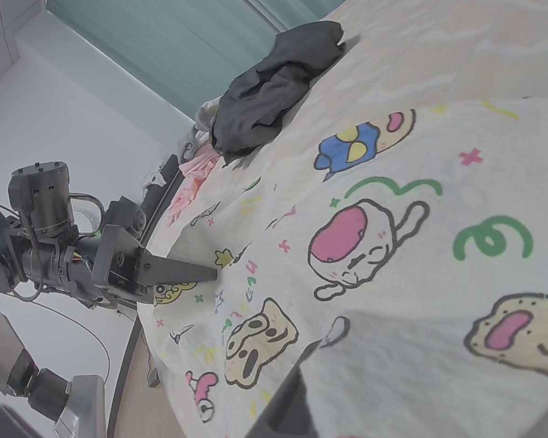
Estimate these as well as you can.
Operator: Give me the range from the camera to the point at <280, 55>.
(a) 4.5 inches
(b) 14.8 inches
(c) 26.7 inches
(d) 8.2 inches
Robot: b
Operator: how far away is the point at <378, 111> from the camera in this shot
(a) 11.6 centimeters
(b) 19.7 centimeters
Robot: b
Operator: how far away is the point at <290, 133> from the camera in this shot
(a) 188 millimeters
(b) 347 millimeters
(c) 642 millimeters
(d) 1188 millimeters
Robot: b
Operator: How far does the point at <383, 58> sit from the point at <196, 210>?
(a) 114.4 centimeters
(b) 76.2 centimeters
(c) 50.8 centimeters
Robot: c
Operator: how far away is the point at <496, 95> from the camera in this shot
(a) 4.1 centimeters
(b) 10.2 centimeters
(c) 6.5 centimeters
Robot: b
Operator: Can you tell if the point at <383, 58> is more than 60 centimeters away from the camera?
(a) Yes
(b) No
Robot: b
